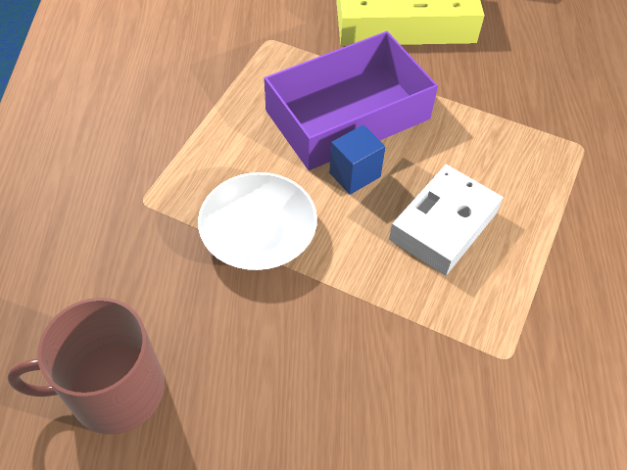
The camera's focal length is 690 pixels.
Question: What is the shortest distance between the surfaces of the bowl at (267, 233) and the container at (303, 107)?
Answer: 4.0 centimetres

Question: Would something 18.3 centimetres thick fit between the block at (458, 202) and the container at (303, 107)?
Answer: No

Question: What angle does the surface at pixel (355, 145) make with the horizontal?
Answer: 0°

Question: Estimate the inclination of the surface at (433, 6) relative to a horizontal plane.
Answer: 0°

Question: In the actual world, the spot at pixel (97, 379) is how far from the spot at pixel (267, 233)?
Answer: 23.0 centimetres

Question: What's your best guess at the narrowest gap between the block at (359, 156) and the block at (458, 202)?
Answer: 5.7 centimetres

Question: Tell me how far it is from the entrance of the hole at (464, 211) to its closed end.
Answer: 1.1 centimetres

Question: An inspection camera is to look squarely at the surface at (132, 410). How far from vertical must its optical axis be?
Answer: 90°

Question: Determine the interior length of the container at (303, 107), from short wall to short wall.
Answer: 16.6 centimetres

